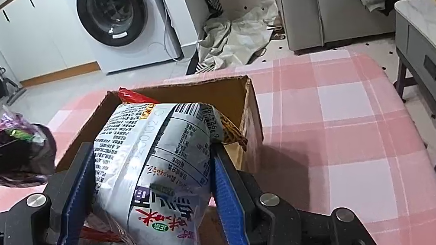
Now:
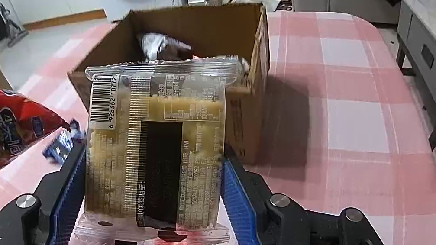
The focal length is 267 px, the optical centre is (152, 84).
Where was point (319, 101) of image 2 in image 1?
[320, 171]
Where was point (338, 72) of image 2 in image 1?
[339, 128]
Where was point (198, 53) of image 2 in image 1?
hidden
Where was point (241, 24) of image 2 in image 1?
[227, 99]
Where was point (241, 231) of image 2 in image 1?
on the gripper
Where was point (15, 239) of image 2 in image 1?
on the gripper
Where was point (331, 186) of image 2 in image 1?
out of view
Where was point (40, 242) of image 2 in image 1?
on the gripper
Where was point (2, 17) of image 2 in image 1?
out of view
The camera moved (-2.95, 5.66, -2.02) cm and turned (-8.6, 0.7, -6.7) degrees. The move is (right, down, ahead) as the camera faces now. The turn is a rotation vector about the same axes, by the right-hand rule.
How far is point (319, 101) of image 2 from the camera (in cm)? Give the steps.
Same point in image 1: (320, 171)
Lens distortion: too large to triangulate
Depth ~ 26.9 cm
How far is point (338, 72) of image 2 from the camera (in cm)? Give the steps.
Same point in image 1: (339, 128)
Lens distortion: too large to triangulate
Depth ~ 29.3 cm
